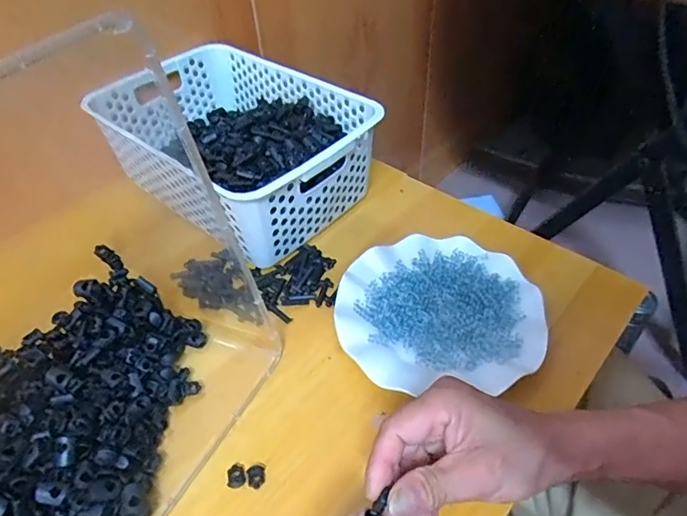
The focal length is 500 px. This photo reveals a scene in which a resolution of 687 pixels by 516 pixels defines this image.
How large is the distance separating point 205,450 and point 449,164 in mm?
1244

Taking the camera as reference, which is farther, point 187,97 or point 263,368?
point 187,97

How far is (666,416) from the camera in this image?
332mm

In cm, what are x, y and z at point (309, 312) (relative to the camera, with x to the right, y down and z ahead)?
(-3.4, 5.4, 49.7)

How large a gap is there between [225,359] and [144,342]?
0.238 feet

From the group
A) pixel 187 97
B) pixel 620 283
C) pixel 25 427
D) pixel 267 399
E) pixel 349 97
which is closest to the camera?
pixel 25 427

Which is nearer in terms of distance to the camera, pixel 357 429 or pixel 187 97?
pixel 357 429

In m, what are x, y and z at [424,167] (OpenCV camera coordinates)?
(0.245, -0.273, 1.514)

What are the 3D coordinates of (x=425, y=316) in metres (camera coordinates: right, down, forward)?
(0.075, 0.053, 0.458)

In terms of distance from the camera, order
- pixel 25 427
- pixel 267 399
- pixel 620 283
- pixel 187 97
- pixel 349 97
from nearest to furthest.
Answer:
pixel 25 427 < pixel 267 399 < pixel 620 283 < pixel 349 97 < pixel 187 97

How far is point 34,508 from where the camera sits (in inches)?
13.57

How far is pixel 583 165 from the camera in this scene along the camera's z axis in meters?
1.338

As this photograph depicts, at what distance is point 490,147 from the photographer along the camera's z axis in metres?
1.393

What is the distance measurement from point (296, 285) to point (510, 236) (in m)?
0.253

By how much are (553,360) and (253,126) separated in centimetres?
39.6

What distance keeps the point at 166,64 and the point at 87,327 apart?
37.7cm

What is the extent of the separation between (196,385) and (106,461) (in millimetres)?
89

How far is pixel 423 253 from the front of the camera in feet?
1.673

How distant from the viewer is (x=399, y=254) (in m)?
0.516

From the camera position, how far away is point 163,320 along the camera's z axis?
454 mm

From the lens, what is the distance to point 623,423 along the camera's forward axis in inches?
12.64

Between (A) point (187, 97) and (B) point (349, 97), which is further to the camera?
(A) point (187, 97)

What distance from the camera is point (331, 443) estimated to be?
15.61 inches
